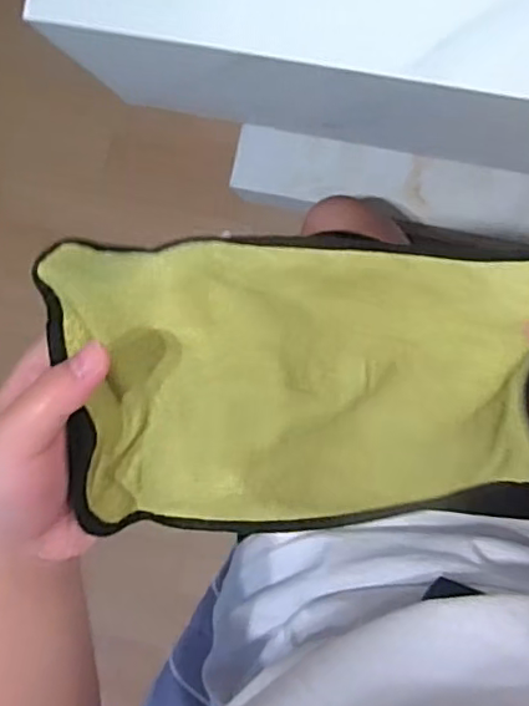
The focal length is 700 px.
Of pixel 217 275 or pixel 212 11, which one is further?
pixel 212 11

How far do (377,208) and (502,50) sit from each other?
1.217ft

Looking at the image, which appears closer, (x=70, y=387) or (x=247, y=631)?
(x=70, y=387)

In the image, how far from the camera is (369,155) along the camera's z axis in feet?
2.562

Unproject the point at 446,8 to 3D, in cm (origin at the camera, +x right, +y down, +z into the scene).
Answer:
(10.5, -19.6, 39.2)

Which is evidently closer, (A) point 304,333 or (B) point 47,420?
(B) point 47,420

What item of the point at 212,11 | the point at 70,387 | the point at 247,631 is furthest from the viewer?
the point at 247,631

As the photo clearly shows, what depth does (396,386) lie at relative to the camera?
0.384 metres

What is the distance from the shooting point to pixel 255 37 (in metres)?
0.413

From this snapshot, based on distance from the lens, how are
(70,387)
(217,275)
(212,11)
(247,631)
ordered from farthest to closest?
1. (247,631)
2. (212,11)
3. (217,275)
4. (70,387)

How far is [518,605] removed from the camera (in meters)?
0.406

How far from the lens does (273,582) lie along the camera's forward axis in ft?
1.859

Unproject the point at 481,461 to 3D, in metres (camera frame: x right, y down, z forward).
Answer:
(0.128, 0.063, 0.396)

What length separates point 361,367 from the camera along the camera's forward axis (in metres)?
0.373

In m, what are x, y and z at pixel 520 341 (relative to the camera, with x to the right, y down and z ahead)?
(0.141, -0.006, 0.368)

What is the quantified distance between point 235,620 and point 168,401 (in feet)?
0.921

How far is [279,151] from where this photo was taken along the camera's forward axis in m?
0.807

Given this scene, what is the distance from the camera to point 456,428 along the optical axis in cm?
38.3

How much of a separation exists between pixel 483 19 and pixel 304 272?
18.0cm

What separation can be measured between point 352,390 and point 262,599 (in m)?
0.261

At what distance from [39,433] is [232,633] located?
0.324 metres

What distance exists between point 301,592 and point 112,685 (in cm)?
89.2

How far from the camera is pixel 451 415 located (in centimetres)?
38.1
